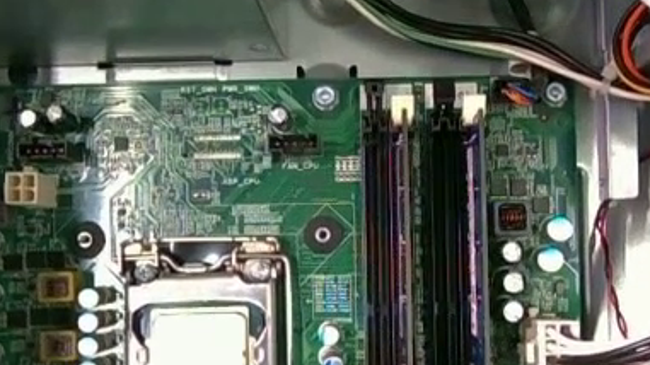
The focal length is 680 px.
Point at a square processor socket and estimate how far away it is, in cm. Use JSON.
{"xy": [198, 343], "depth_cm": 20.7}
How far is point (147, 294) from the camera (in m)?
0.21
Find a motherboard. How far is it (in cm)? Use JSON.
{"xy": [152, 326], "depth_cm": 20.8}
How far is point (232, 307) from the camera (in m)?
0.21
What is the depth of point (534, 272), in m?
0.21
